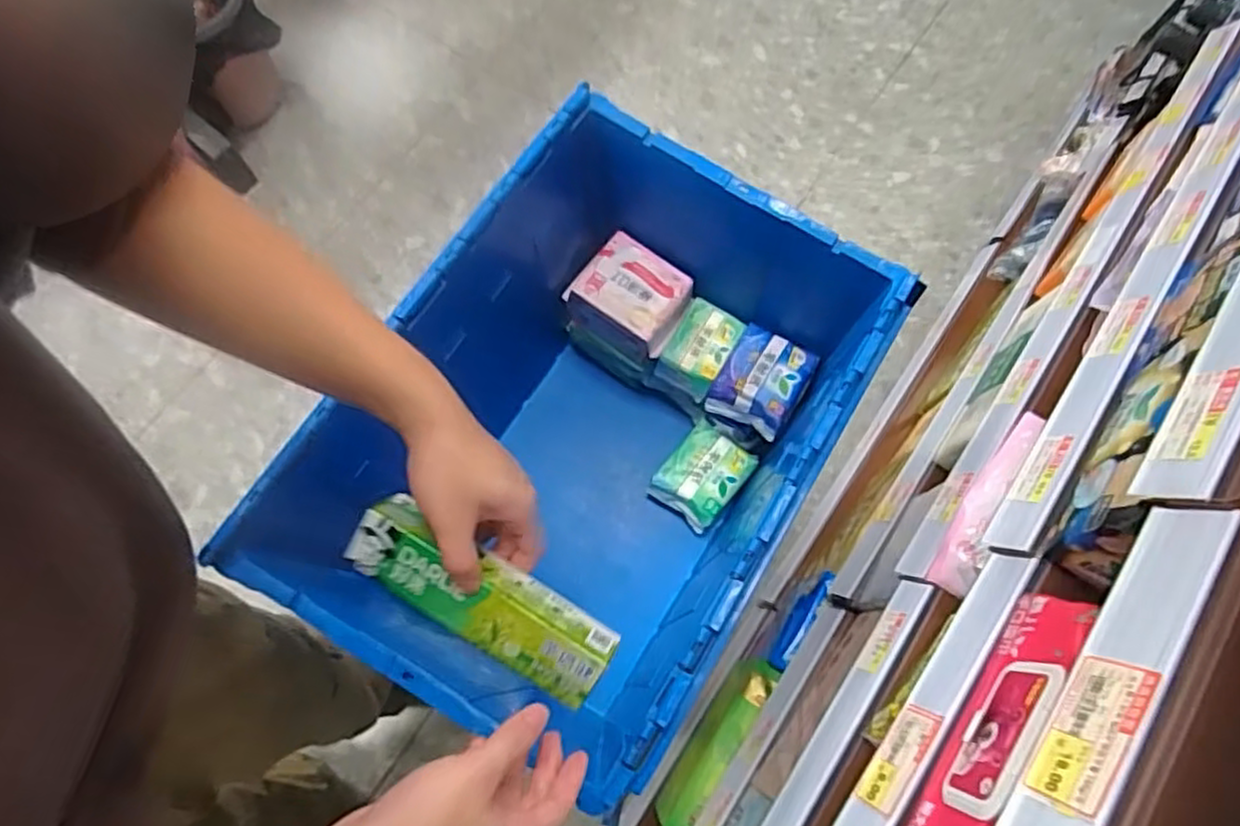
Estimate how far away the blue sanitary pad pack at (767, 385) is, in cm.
91.3
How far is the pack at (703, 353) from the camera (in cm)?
95.8
